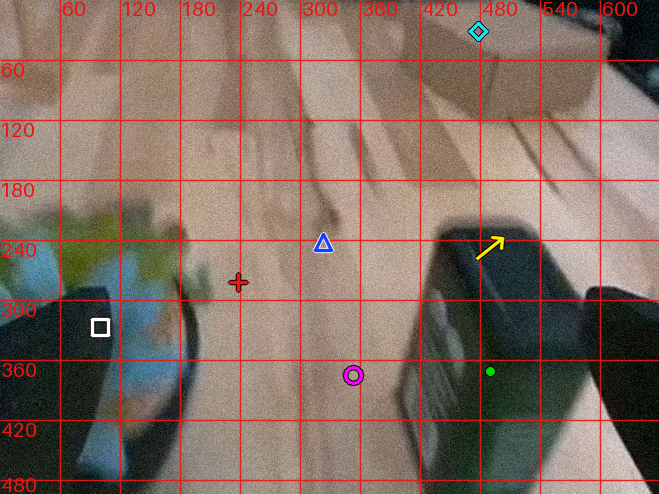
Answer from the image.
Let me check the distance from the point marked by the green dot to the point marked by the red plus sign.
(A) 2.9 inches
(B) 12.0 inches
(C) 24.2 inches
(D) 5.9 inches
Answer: D
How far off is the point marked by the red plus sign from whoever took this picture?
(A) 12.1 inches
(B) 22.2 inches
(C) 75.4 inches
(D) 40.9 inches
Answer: A
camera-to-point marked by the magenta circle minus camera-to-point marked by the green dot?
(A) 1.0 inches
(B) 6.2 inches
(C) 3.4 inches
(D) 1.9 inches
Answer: C
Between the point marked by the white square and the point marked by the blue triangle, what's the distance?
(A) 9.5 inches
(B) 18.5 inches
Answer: A
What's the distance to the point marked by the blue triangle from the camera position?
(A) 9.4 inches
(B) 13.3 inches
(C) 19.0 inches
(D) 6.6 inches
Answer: B
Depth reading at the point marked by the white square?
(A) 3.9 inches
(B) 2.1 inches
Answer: A
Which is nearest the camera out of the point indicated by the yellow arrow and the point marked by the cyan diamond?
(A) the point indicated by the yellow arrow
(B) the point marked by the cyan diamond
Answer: A
